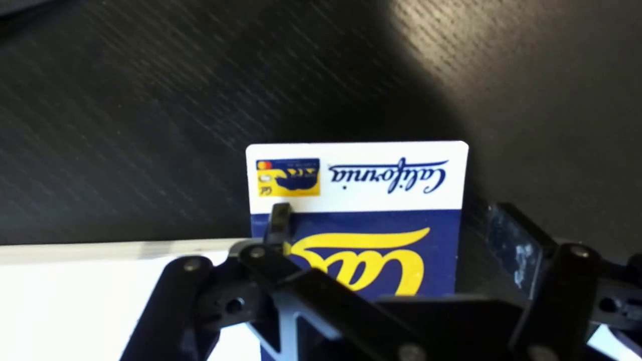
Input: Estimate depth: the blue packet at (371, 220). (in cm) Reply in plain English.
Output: Looking through the camera, the blue packet at (371, 220) is about 16.4cm away.
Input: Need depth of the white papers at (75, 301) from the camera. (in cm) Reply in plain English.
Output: The picture puts the white papers at (75, 301) at a depth of 16.8cm.
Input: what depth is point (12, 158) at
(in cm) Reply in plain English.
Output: In camera coordinates, point (12, 158) has a depth of 15.2cm.
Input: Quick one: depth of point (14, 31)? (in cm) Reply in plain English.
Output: Point (14, 31) lies at roughly 14.1cm from the camera.
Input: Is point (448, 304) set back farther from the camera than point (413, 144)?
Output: No
